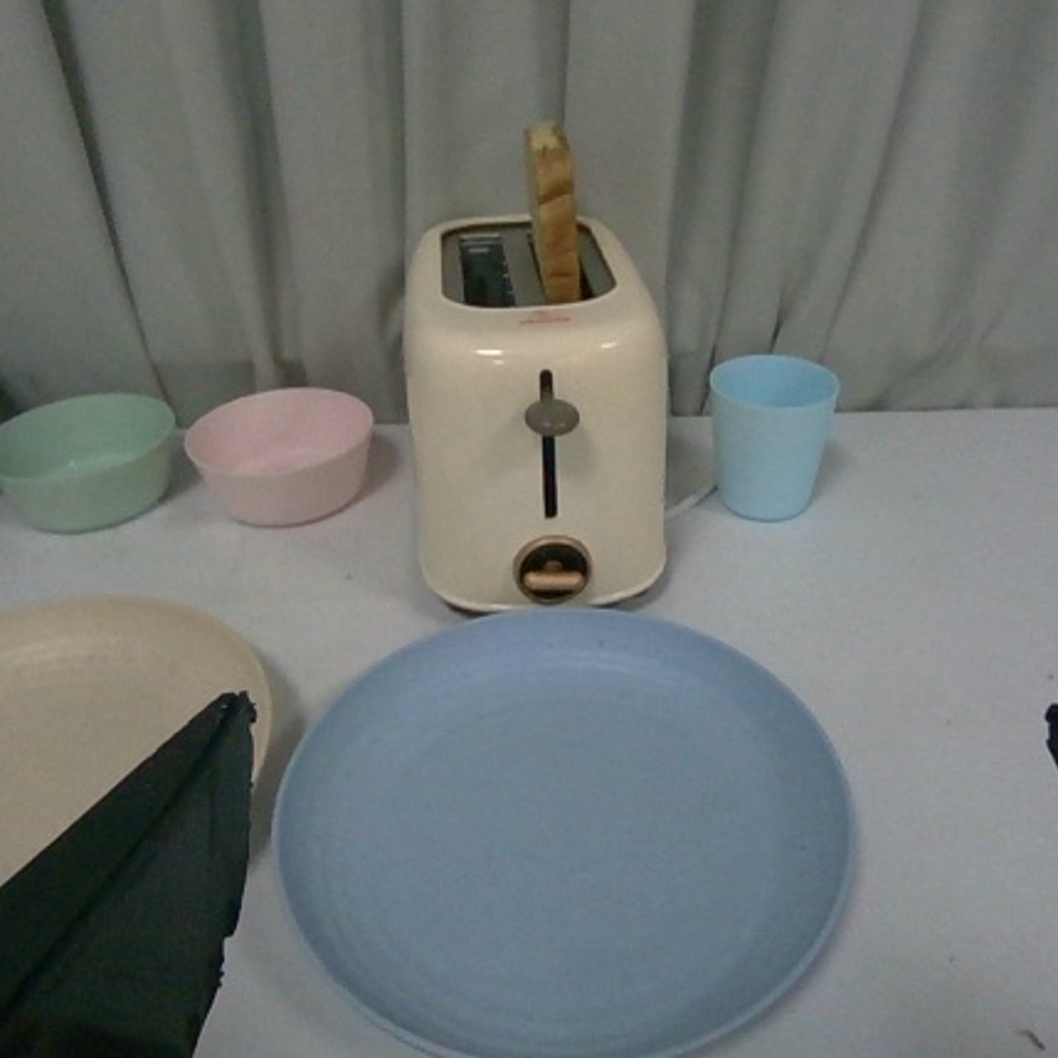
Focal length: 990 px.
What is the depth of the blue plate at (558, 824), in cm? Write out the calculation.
Physical span ≈ 22.3 cm
Edge pixels: (274, 833), (852, 833)
Apparent span = 852 − 274 = 578 px
Depth = focal length × physical span ÷ apparent span = 990 × 22.3 ÷ 578 = 38.2 cm
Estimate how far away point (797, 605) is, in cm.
53.2
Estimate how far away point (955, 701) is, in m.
0.465
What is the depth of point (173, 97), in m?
0.579
